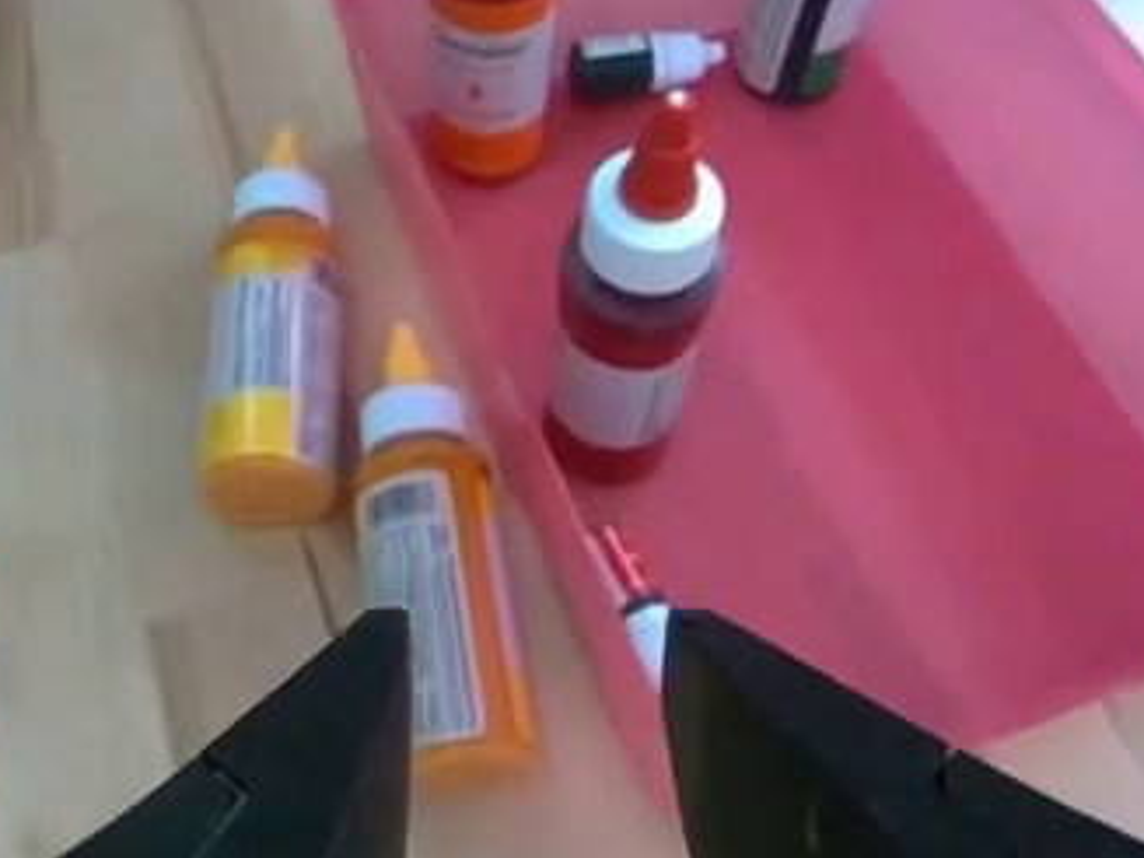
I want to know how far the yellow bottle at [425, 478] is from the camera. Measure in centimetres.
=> 26.7 cm
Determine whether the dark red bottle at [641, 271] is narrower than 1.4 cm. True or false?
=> False
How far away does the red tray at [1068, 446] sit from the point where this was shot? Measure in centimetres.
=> 30.7 cm
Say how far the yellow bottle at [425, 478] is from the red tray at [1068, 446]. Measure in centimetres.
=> 17.8 cm
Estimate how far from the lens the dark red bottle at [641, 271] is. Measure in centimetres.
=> 23.1 cm
